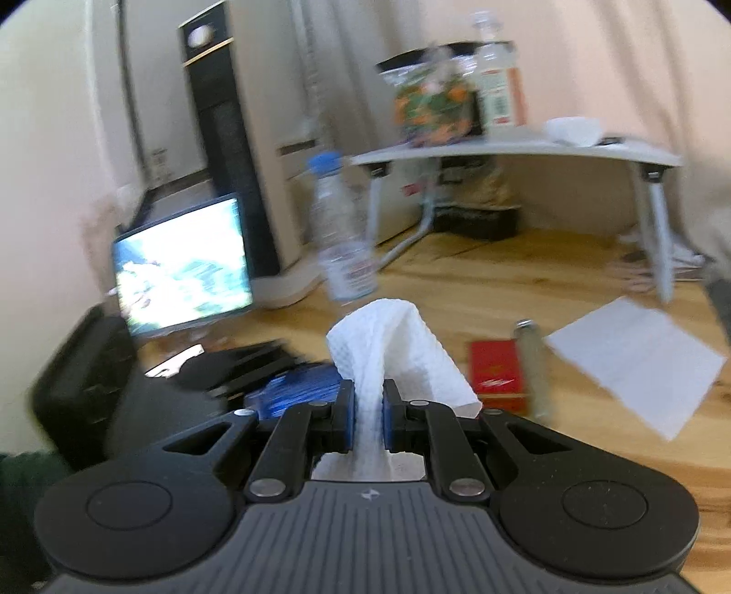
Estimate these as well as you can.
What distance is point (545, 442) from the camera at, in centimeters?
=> 6.9
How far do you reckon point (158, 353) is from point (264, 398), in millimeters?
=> 412
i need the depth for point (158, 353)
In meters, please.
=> 0.482
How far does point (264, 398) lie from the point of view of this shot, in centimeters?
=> 18.6
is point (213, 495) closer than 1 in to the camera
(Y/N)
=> N
